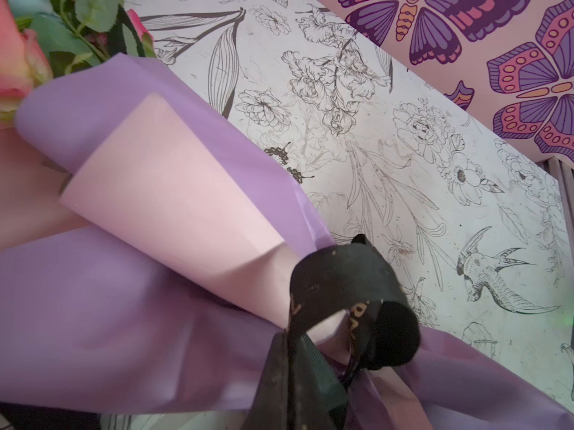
* **the spot at [539, 359] distance from lens:** 254 mm.
* **the spot at [539, 359] to the wrap at [124, 297] dist:** 380 mm.
* **depth at the wrap at [124, 297]:** 115 mm.
